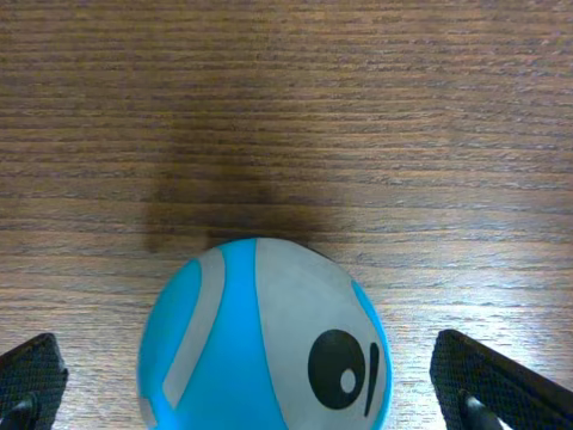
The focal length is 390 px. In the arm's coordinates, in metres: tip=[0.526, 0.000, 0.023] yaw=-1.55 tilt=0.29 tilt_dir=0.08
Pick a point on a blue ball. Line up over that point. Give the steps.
Blue ball: at (265, 345)
Going straight down, the gripper lands at: (248, 352)
Error right in the picture ≈ 0.004 m
Error up in the picture ≈ 0.012 m
Picture right, in the arm's axes = (cos(yaw), sin(yaw)) = (cos(-1.55), sin(-1.55)) = (0.021, -1.000)
Picture up, in the arm's axes = (-sin(yaw), cos(yaw)) = (1.000, 0.021)
Move = error right * picture right + error up * picture up = 0.004 * (0.021, -1.000) + 0.012 * (1.000, 0.021) = (0.012, -0.004) m
Goal = tip + move = (0.526, 0.000) + (0.012, -0.004) = (0.538, -0.004) m
Length of the move = sqrt(0.012^2 + (-0.004)^2) = 0.013 m
Lined up already (within 0.02 m)? 0.013 < 0.02, so yes
